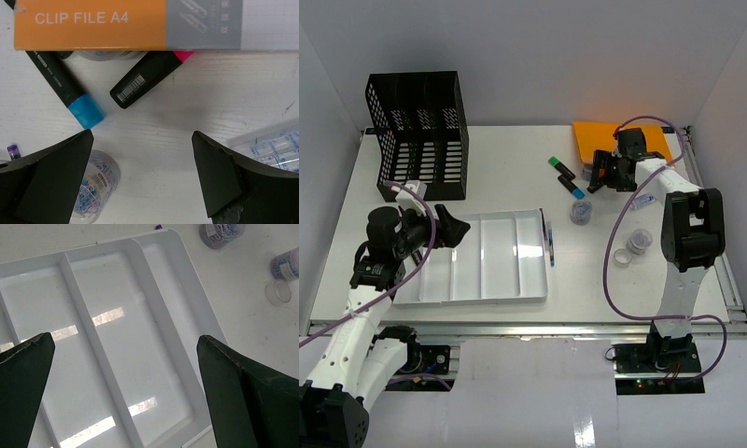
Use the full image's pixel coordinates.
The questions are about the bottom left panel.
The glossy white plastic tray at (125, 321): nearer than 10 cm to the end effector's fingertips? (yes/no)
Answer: no
